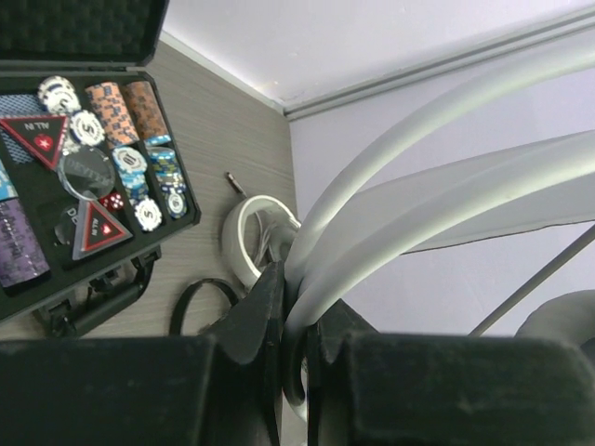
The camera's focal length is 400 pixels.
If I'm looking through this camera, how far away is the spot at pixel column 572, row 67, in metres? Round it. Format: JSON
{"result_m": 0.09}
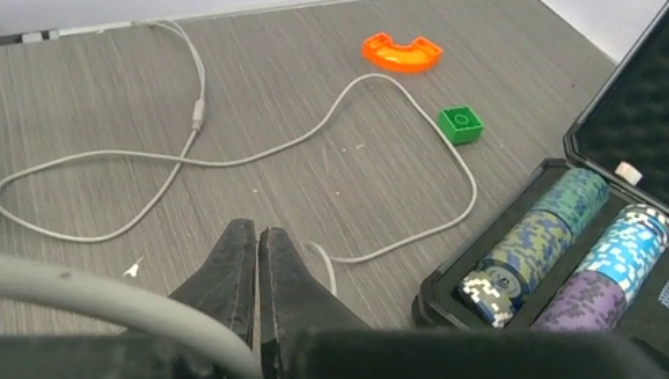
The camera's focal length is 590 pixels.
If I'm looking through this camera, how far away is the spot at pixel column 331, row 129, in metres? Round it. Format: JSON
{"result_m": 0.58}
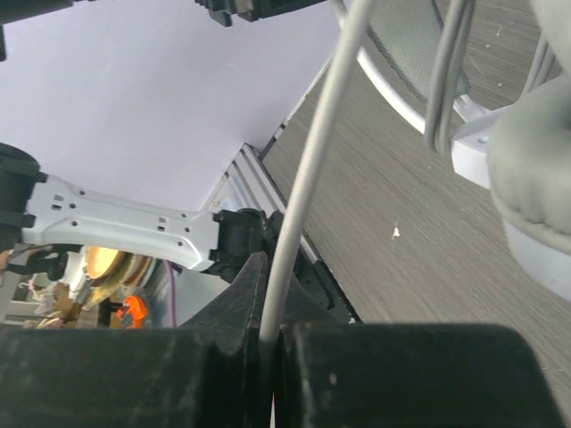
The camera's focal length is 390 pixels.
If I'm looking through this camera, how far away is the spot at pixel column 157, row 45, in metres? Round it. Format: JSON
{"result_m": 0.61}
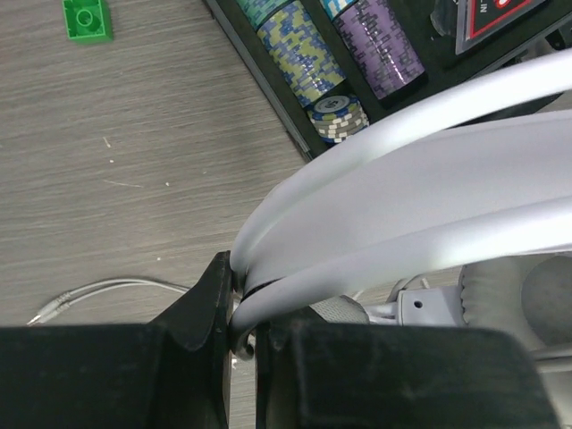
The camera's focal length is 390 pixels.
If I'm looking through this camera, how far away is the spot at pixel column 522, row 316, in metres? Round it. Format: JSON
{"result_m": 0.19}
